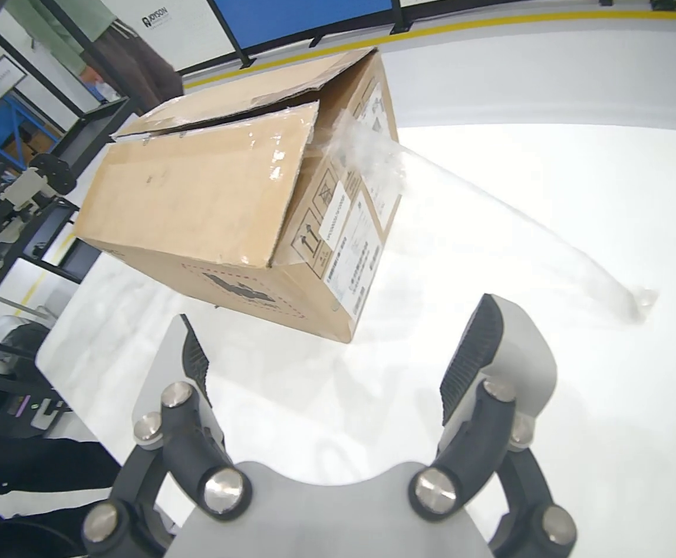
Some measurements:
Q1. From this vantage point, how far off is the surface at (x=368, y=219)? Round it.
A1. About 12 in from the camera.

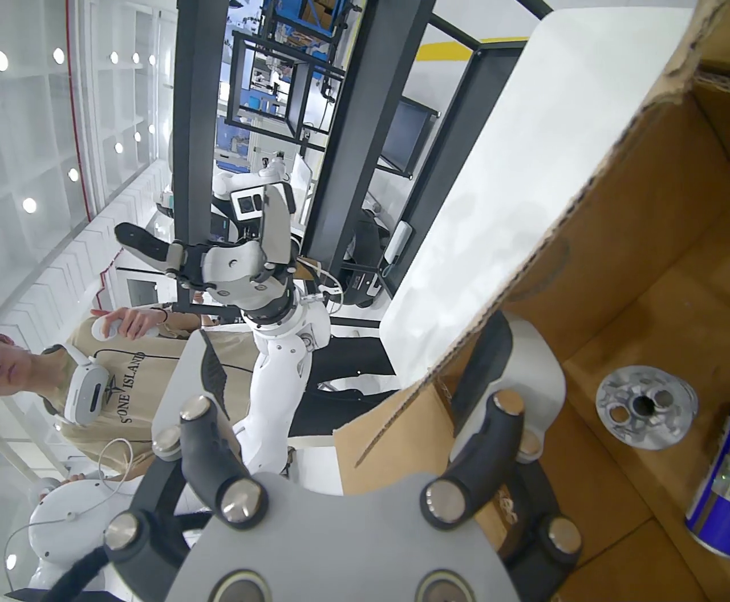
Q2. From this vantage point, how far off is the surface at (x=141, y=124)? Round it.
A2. About 164 in from the camera.

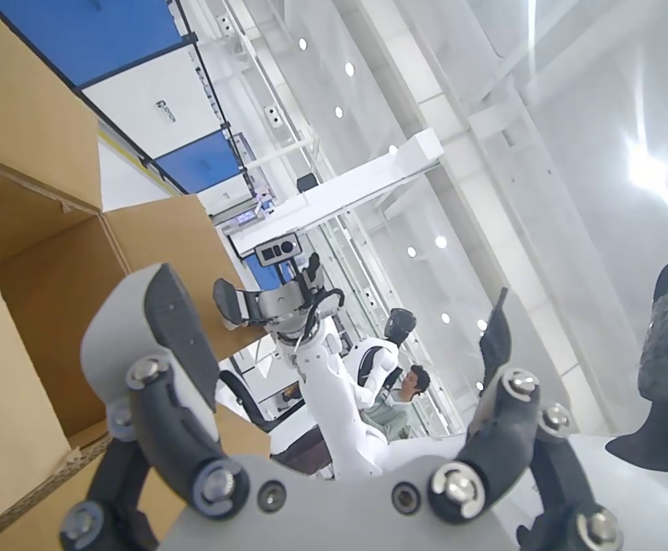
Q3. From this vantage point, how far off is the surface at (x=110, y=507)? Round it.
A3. About 3 in from the camera.

